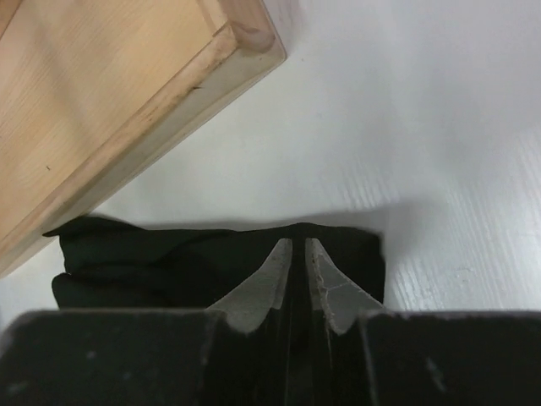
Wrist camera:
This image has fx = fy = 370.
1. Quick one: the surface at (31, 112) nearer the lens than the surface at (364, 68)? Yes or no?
No.
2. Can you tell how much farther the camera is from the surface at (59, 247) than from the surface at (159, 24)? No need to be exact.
0.17 meters.
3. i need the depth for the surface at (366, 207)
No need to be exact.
0.24 meters.
